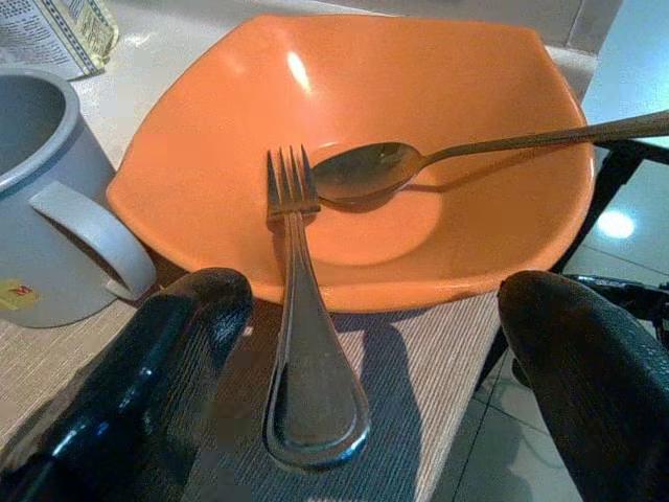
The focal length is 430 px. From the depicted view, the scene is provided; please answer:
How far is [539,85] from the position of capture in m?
0.186

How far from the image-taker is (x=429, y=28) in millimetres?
215

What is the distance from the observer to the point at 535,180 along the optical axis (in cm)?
16.4

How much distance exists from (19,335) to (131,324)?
6.14 inches

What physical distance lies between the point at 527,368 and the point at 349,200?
0.425ft

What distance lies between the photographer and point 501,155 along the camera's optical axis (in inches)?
7.38

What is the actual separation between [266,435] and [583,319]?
0.206 ft

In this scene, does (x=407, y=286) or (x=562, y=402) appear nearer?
(x=562, y=402)

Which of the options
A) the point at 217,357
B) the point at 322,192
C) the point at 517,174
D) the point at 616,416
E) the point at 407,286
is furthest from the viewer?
the point at 322,192

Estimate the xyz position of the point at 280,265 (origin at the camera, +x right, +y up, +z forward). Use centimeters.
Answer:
(-2.3, -0.5, 17.2)

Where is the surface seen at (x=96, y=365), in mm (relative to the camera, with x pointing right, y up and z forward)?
(-37, -17, 64)

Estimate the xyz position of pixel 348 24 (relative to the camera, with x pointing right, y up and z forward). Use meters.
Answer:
(0.006, 0.121, 0.223)

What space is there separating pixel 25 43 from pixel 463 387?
0.340 metres

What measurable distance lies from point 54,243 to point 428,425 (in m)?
0.147

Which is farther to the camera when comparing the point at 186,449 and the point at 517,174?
the point at 517,174

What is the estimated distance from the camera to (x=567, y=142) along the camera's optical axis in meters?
0.161

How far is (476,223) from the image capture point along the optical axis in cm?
17.9

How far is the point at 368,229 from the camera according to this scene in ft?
0.664

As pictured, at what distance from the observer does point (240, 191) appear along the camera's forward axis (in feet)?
0.653

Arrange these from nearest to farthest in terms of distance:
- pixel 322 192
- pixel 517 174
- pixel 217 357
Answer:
pixel 217 357, pixel 517 174, pixel 322 192

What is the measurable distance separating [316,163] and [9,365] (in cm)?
16.6

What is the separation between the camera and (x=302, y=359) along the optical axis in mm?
98

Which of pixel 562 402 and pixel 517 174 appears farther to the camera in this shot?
pixel 517 174
